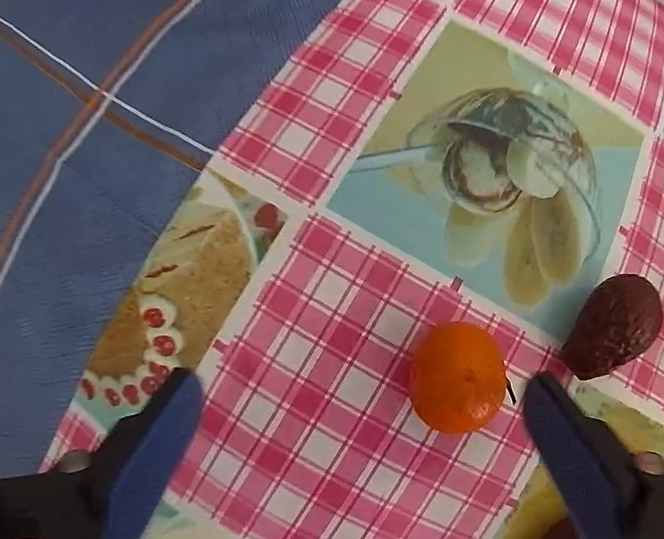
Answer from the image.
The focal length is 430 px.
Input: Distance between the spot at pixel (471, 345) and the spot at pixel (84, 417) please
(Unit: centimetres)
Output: 15.2 cm
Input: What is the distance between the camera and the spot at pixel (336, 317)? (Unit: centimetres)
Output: 15.4 cm
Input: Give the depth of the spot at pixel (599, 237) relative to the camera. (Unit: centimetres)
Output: 15.6 cm
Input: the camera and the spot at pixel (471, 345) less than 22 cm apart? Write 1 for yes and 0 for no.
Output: 1
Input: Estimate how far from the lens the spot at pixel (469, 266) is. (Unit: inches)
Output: 6.2 in
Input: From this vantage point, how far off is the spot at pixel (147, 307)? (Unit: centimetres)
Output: 15.7 cm
